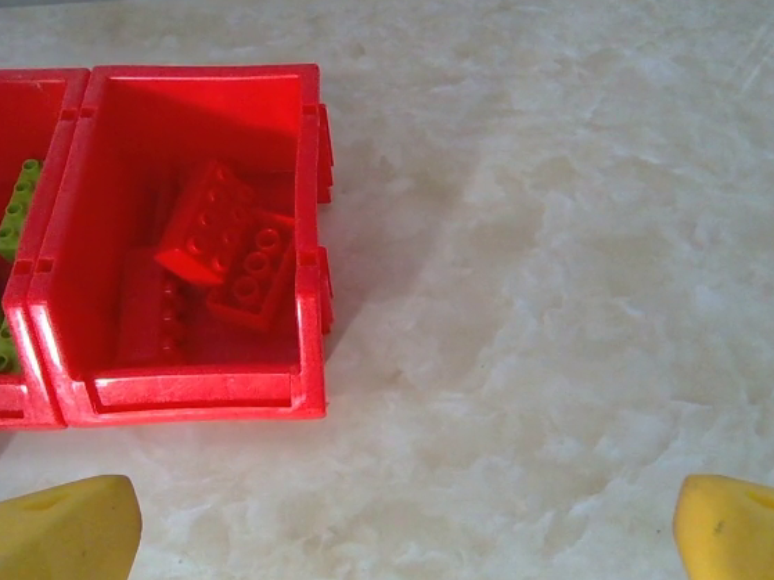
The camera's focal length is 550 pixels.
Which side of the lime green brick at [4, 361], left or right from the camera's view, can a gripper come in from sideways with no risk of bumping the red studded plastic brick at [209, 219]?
Left
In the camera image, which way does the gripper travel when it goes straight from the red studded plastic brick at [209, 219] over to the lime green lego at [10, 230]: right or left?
Left
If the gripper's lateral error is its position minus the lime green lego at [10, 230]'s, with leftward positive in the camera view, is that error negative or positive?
Negative
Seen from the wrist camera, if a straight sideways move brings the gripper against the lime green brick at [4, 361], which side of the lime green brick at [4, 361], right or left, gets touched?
Right
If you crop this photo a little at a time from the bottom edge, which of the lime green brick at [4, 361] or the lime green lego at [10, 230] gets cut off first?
The lime green brick
